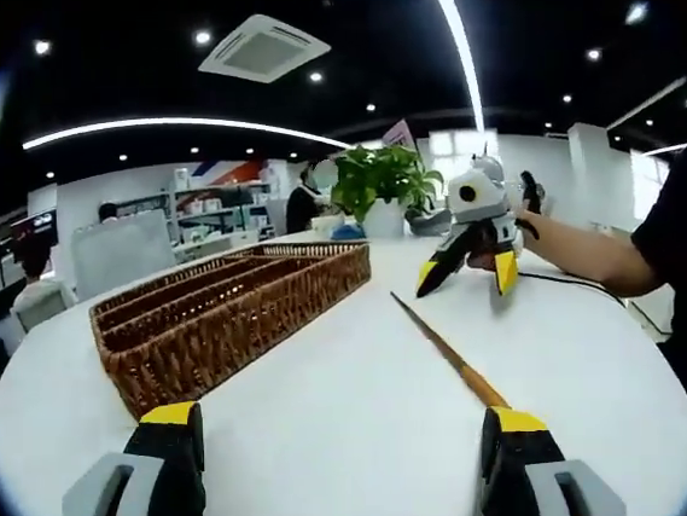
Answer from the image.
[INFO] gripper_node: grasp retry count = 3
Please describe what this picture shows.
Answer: The picture shows a white table in an office-like room, with a woven brown basket, a long thin brown object and a potted plant on it, while a person holds a gripper device with yellow-tipped fingers at the right.
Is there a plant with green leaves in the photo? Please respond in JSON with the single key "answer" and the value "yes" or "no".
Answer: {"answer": "yes"}
Work out how far the long thin brown utensil at (x=442, y=349) is from the camera's viewpoint. I need it in centimeters.
Answer: 16.5
Which of the white table at (x=308, y=395) and the woven storage basket at (x=223, y=307) is at the greater distance from the camera?
Answer: woven storage basket
Depth estimate for the potted plant at (x=383, y=184), please. I need it in centimeters.
Answer: 72.8
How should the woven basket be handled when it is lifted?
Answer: It should be grasped firmly by its rim and kept level while being lifted.
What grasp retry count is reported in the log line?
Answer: The reported grasp retry count is 3.
